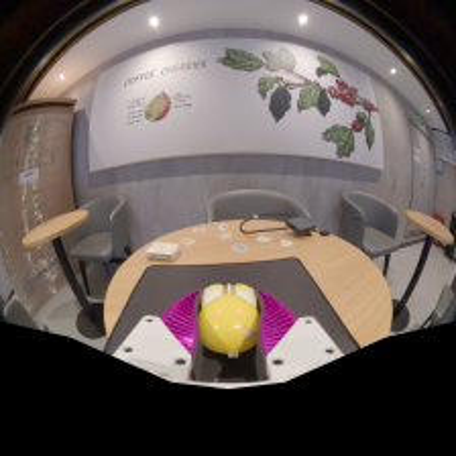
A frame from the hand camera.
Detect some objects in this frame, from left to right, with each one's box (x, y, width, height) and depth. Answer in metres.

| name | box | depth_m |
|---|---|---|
| gray chair | [65, 195, 65, 100] | 1.302 |
| small round wooden table | [104, 220, 289, 126] | 0.260 |
| black mat | [106, 259, 252, 95] | 0.275 |
| white card stack | [147, 242, 32, 19] | 0.350 |
| gray chair | [208, 189, 103, 33] | 1.125 |
| black electronic device | [285, 218, 31, 18] | 0.432 |
| gray chair | [340, 191, 59, 86] | 1.383 |

